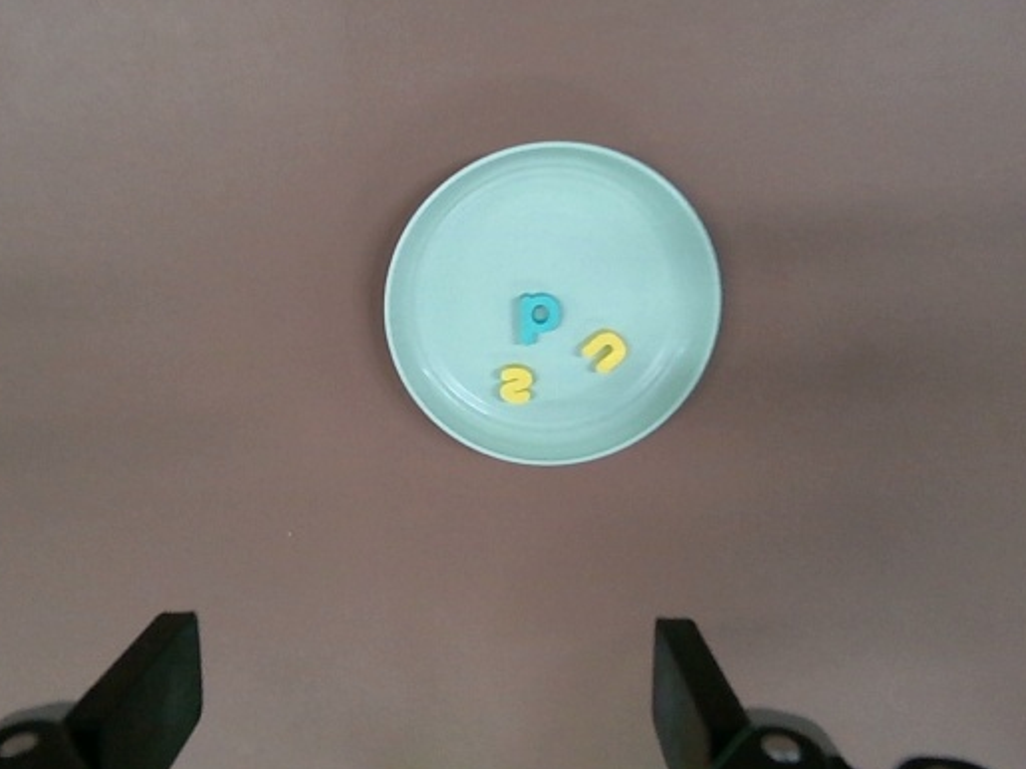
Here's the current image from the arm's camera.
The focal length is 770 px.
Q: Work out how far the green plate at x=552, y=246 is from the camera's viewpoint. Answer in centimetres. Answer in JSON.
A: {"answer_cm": 46.4}
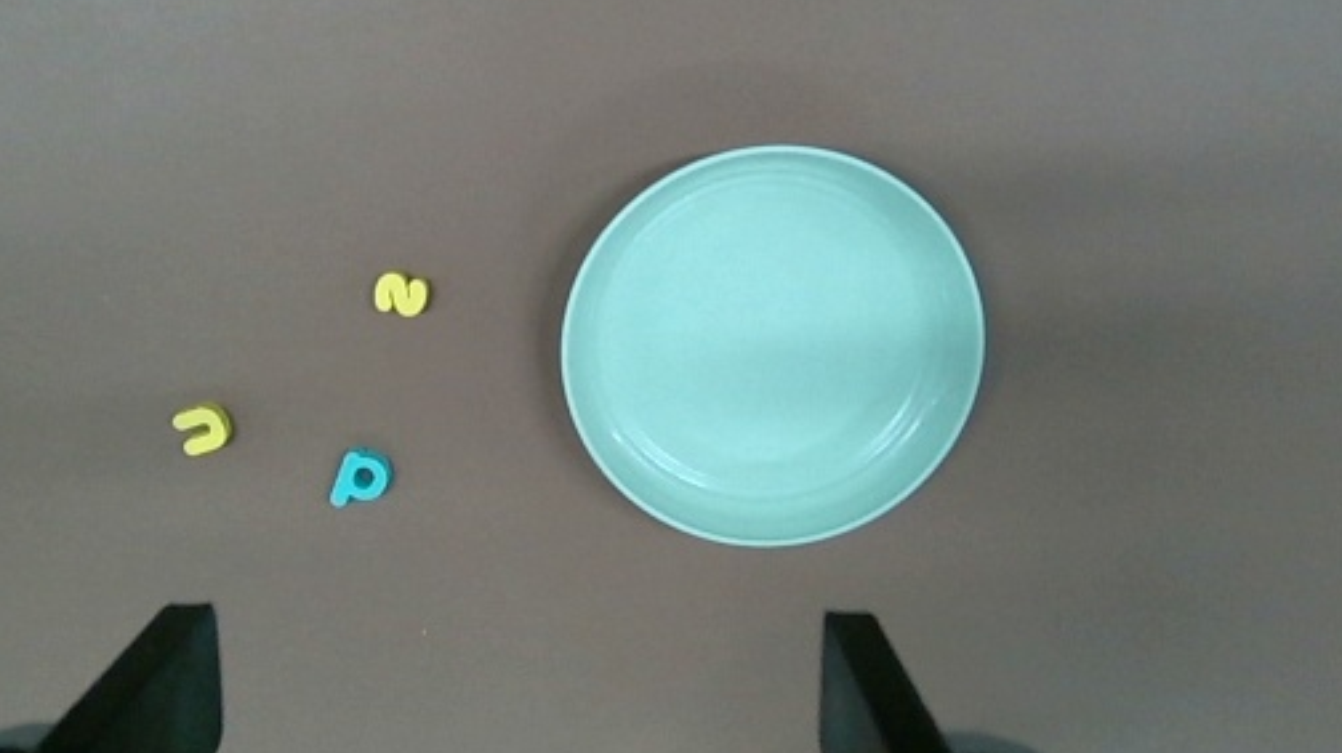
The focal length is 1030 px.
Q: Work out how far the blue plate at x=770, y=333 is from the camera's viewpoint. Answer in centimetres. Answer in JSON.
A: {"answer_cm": 50.4}
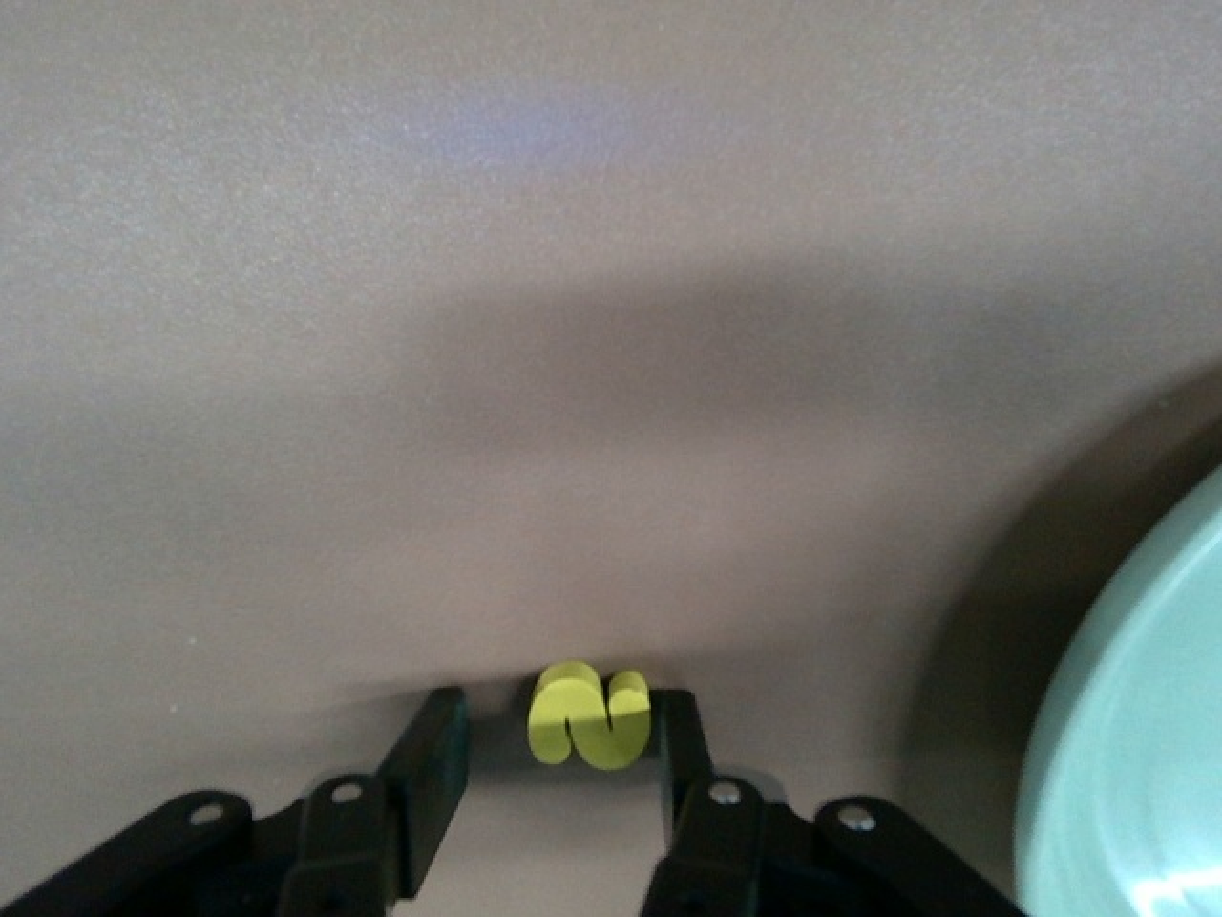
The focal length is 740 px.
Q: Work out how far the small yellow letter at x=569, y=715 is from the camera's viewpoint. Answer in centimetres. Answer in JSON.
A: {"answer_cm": 14.6}
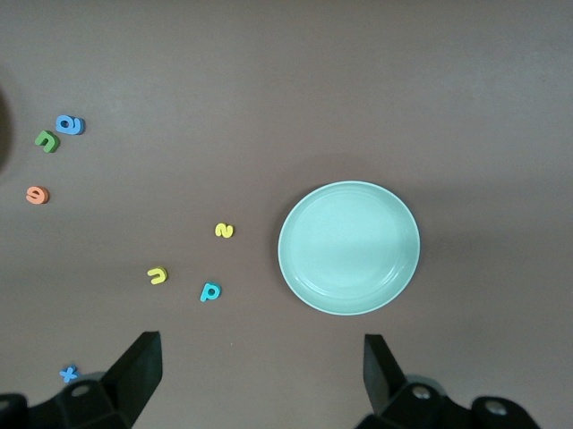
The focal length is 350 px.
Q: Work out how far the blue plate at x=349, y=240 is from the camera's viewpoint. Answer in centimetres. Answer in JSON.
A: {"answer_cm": 50.4}
